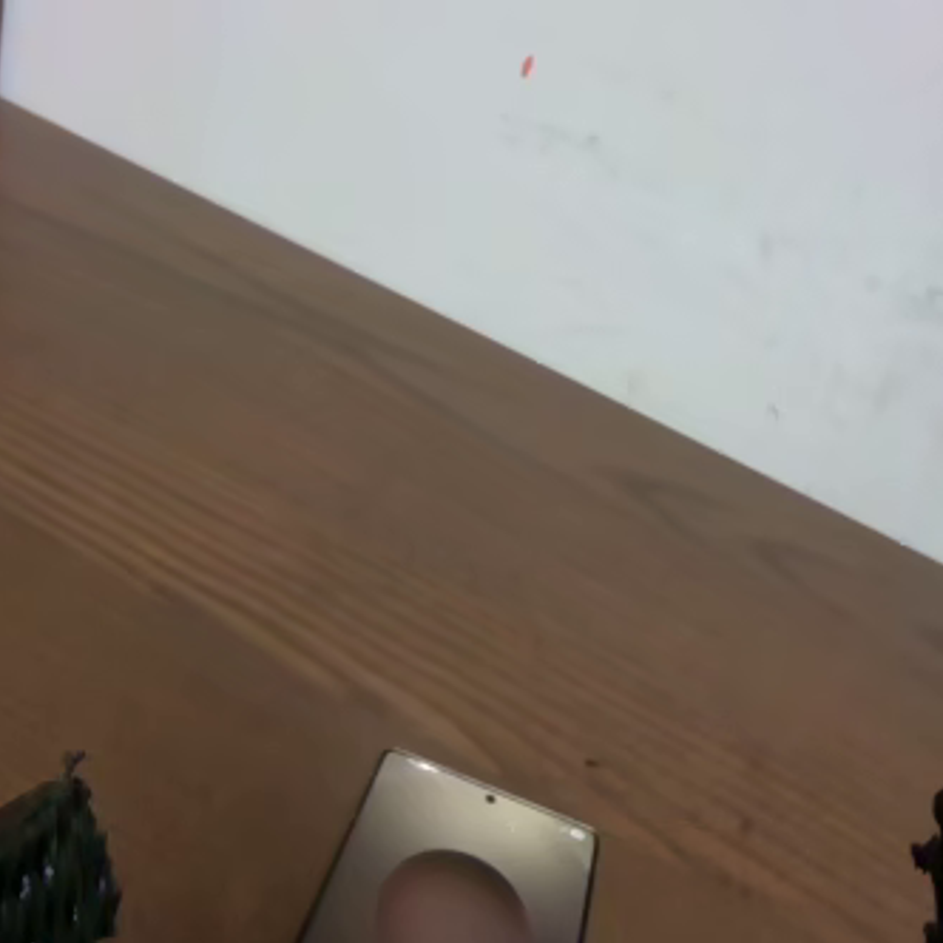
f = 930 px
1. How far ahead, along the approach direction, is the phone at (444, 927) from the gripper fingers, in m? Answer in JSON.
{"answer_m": 0.116}
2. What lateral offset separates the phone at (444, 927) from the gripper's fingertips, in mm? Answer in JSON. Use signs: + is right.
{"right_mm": -28}
